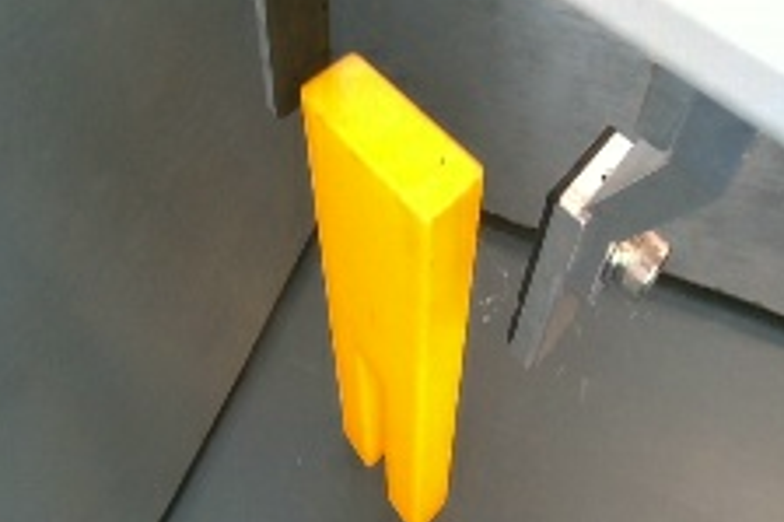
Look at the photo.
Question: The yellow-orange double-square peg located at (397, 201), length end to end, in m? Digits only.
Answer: 0.148

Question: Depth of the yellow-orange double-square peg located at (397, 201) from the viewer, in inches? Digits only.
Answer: 5.2

